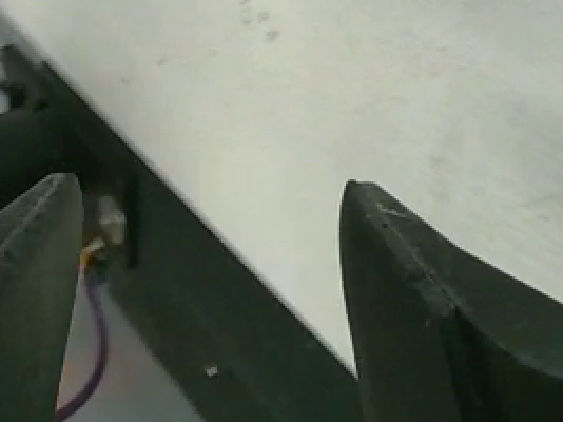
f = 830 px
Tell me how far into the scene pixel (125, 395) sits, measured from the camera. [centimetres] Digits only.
60.6

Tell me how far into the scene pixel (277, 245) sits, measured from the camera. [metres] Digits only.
0.338

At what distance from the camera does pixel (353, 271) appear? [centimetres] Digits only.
13.8

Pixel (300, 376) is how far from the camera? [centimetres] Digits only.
35.6

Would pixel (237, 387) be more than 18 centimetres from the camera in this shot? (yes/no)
yes

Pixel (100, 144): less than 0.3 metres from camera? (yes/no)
no

